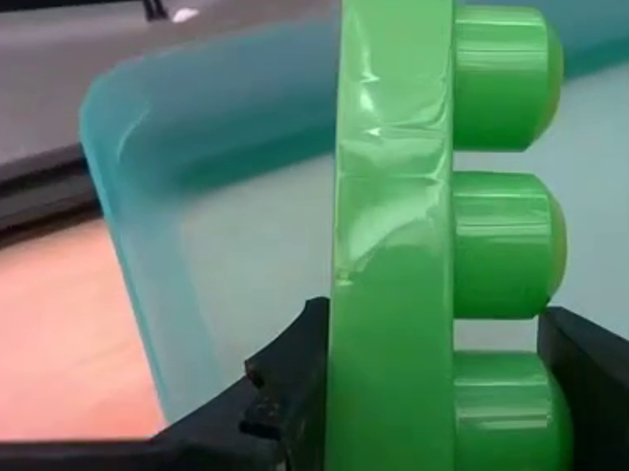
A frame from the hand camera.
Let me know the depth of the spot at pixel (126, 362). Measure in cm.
approx. 18.5 cm
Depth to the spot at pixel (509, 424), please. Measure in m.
approx. 0.077 m
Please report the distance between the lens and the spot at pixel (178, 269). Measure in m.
approx. 0.191 m
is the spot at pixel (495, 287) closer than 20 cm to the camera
yep
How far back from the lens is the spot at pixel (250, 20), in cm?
approx. 132.7 cm
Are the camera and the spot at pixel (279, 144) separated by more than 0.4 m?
nope
